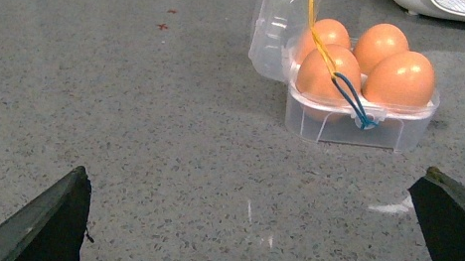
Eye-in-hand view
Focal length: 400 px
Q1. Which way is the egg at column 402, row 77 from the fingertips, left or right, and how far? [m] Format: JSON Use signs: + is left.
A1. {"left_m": -0.109}

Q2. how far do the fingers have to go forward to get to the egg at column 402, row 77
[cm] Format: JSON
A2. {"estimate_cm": 14.5}

